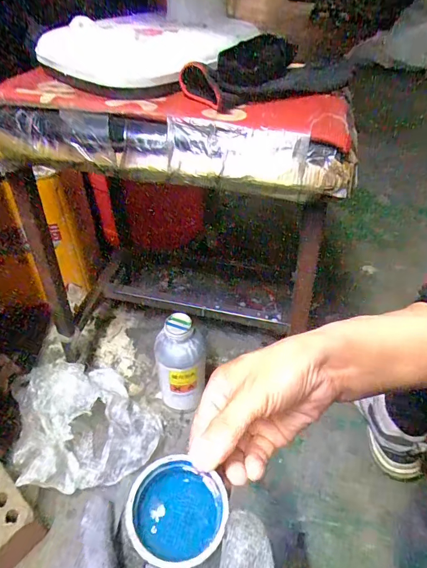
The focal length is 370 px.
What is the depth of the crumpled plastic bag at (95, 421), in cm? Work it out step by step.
Opposite edges: (20, 431), (162, 431)
True span ≈ 24.8 cm
Span in pixels = 162 - 20 = 142 px
Distance = focal length · true span / span in pixels = 370 · 24.8 / 142 = 64.6 cm
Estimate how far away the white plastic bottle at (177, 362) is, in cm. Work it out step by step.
Opposite edges: (179, 312), (179, 411)
True span ≈ 17.5 cm
Span in pixels = 411 - 312 = 99 px
Distance = focal length · true span / span in pixels = 370 · 17.5 / 99 = 65.4 cm
